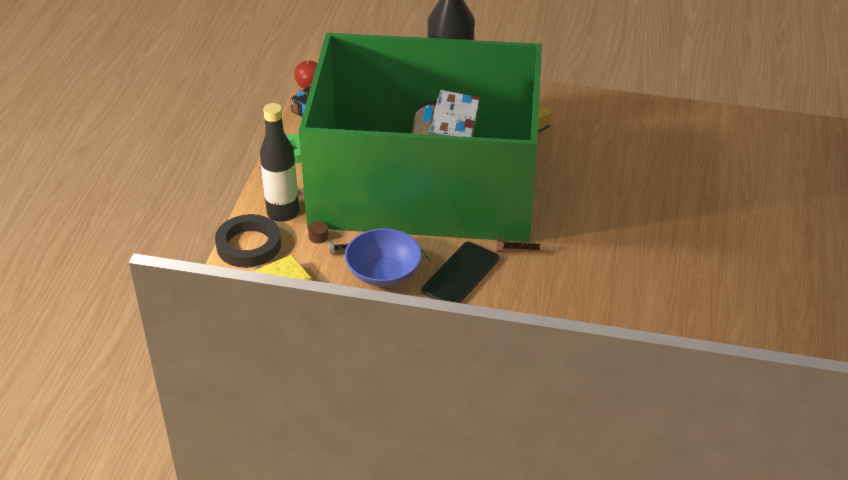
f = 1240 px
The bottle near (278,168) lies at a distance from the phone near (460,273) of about 0.4 m.
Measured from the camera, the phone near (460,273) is 2.1 m away.
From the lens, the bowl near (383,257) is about 2.2 m away.
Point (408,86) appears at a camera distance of 2.4 m.
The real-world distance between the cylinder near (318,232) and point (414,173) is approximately 0.2 m.
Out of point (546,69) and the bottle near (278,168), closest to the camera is the bottle near (278,168).
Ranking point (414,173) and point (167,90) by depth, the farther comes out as point (167,90).
